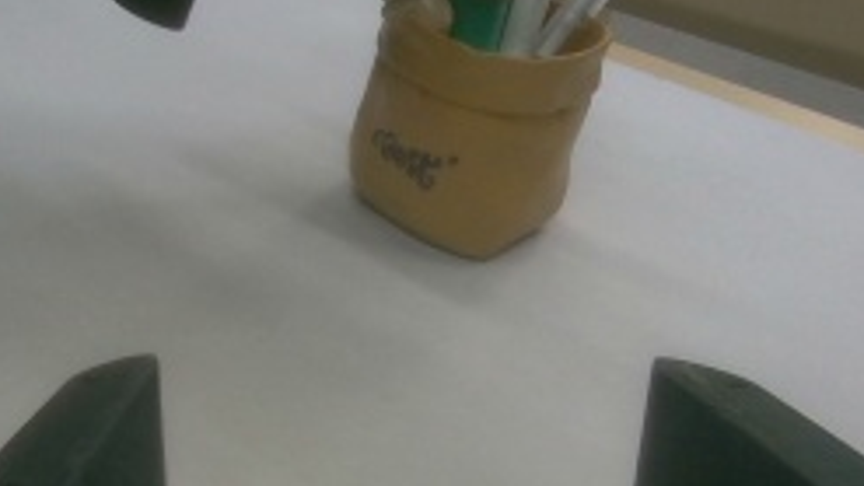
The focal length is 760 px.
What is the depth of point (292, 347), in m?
0.242
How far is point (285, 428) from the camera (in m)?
0.216
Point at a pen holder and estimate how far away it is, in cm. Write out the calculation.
Location: (470, 120)
Edges: (363, 92), (572, 150)
Apparent size = √((572 − 363)² + (150 − 92)²) = 217 px
True size ≈ 7.8 cm
Distance = focal length × true size ÷ apparent size = 760 × 7.8 ÷ 217 = 27.3 cm
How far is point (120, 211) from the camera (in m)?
0.291
